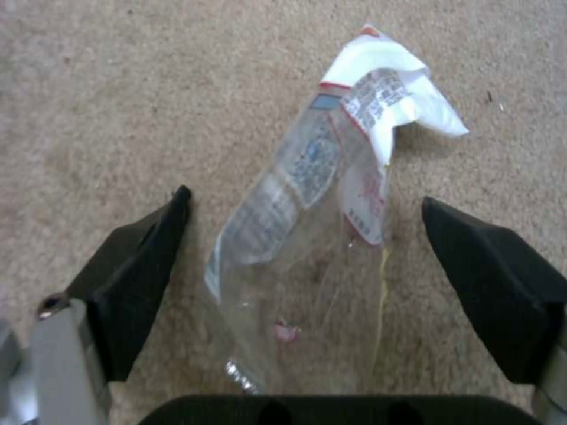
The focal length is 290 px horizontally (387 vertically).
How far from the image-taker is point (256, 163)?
13.2cm

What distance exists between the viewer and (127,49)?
0.471 feet

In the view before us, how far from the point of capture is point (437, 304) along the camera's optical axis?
0.393 feet

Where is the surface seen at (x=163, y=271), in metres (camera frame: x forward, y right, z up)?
(0.101, -0.042, -0.015)

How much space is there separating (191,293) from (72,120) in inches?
3.31

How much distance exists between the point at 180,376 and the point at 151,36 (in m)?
0.125

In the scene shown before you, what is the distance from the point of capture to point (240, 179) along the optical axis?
12.9 cm

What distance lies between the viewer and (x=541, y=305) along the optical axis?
2.76 inches

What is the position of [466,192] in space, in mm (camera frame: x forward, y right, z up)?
(135, 87, 8)

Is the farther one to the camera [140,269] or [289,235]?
[289,235]

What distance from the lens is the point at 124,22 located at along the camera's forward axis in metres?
0.148

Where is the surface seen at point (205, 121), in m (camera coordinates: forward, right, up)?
(0.136, -0.037, 0.033)

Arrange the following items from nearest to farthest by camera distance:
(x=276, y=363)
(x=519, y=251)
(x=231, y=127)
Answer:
1. (x=519, y=251)
2. (x=276, y=363)
3. (x=231, y=127)

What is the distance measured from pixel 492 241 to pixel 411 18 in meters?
0.119

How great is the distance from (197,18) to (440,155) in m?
0.136

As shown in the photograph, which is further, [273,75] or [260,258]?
[273,75]

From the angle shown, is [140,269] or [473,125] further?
[473,125]

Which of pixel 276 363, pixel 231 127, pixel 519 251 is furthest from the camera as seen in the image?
pixel 231 127

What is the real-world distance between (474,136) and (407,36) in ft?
0.179

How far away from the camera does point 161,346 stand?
111 mm

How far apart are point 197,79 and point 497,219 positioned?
15.3cm

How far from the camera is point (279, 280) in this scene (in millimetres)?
115

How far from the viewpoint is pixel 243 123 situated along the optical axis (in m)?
0.137
